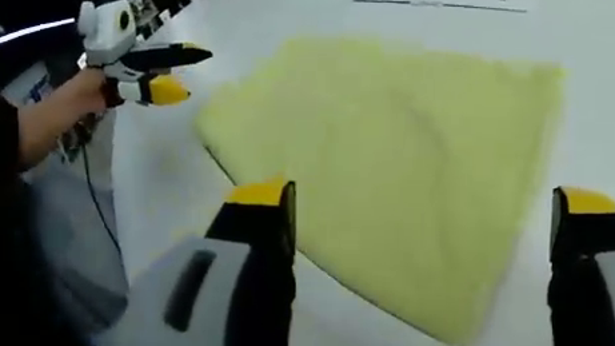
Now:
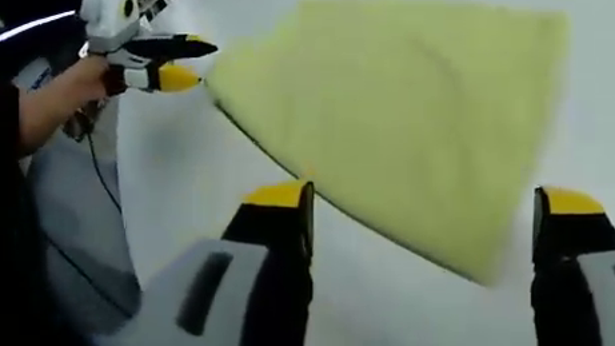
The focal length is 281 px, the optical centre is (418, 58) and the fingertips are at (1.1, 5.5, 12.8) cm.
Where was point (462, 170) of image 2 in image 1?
[443, 240]
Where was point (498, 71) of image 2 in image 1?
[485, 135]
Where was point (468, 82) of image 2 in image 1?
[454, 146]
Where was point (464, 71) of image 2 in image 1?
[451, 129]
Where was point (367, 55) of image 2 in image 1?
[351, 110]
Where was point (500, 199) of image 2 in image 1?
[481, 269]
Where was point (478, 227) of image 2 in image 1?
[456, 296]
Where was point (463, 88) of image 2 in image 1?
[448, 153]
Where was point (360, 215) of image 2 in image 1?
[341, 276]
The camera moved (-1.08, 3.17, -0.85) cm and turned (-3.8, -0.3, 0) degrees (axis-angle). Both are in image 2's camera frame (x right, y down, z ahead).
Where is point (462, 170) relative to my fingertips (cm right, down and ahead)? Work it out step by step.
Same point in image 1: (443, 240)
Lens distortion: too large to triangulate
Depth: about 15.4 cm
Right of the camera: about 2.6 cm
Down from the camera: about 6.6 cm
Offset = (right, down, depth) - fingertips = (2.6, 6.6, 15.4) - (1.1, 5.5, 12.8) = (1.5, 1.1, 2.6) cm
Between the fingers? no
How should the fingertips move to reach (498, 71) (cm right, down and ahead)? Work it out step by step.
Same point in image 1: (485, 135)
Lens distortion: too large to triangulate
Depth: about 20.6 cm
Right of the camera = (x - centre x) * depth / focal length = (498 - 418) * 20.6 / 281 = 5.9 cm
Down from the camera = (y - centre y) * depth / focal length = (71 - 58) * 20.6 / 281 = 1.0 cm
Offset = (right, down, depth) - fingertips = (5.9, 1.0, 20.6) - (1.1, 5.5, 12.8) = (4.8, -4.5, 7.8) cm
Between the fingers? no
